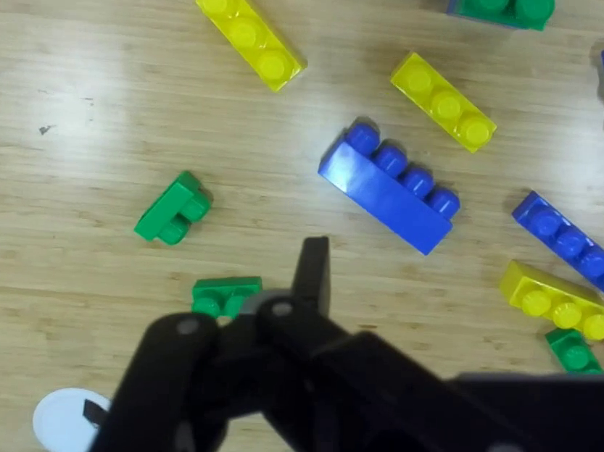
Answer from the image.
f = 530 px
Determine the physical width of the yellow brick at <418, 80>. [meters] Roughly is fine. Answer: 0.03 meters.
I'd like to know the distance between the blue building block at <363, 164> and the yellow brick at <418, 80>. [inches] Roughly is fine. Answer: 4 inches.
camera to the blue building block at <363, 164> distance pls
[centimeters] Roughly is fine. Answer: 46 centimeters.
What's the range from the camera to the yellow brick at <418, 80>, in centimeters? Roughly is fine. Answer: 42 centimeters.
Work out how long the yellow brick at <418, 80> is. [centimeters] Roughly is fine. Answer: 9 centimeters.
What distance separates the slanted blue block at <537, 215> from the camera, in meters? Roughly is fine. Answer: 0.48 meters.
